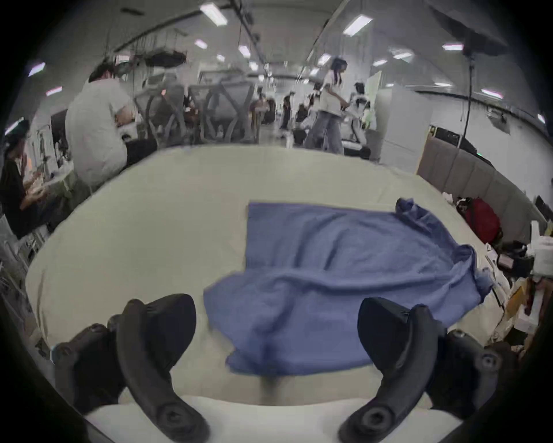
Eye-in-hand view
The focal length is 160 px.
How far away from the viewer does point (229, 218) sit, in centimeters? Somewhere near 34.3cm.
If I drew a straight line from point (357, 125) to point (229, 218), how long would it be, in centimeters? 315.1cm
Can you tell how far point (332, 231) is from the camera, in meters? Depth: 0.324m.
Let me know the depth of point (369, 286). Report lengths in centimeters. Its depth is about 22.3cm.
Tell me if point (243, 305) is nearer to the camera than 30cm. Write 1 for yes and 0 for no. 1
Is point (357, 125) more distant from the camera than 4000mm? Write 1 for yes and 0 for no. 0
